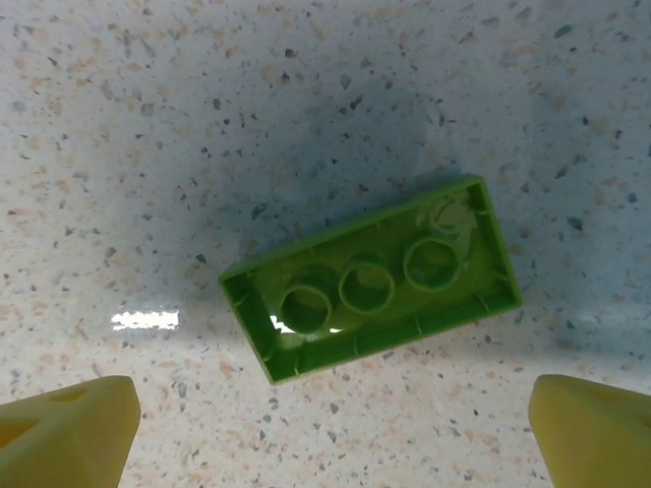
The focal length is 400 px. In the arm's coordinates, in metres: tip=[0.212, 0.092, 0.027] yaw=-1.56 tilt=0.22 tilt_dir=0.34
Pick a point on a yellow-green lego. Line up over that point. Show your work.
Yellow-green lego: at (371, 280)
Going straight down, the gripper lands at: (334, 379)
Gap right in the picture ≈ 0.008 m
Gap up in the picture ≈ 0.024 m
Picture right, in the arm's axes = (cos(yaw), sin(yaw)) = (cos(-1.56), sin(-1.56)) = (0.011, -1.000)
Picture up, in the arm's axes = (-sin(yaw), cos(yaw)) = (1.000, 0.011)
Move = gap right · picture right + gap up · picture up = 0.008 · (0.011, -1.000) + 0.024 · (1.000, 0.011) = (0.024, -0.008) m
New position = tip + move = (0.212, 0.092) + (0.024, -0.008) = (0.236, 0.084) m
Distance to move = √(0.024² + (-0.008)²) = 0.025 m
Lined up before the move (within 0.02 m)? 0.025 ≥ 0.02, so no
